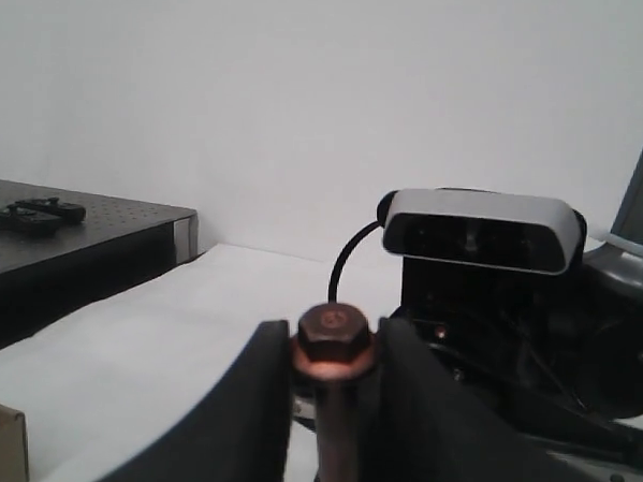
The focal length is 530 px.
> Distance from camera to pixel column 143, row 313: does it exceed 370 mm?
Yes.
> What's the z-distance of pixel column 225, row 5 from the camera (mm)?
774 mm.
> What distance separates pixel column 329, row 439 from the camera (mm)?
118 mm.
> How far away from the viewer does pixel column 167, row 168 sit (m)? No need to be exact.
0.89 m.
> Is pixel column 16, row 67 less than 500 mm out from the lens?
No.
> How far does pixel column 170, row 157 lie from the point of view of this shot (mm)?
883 mm.
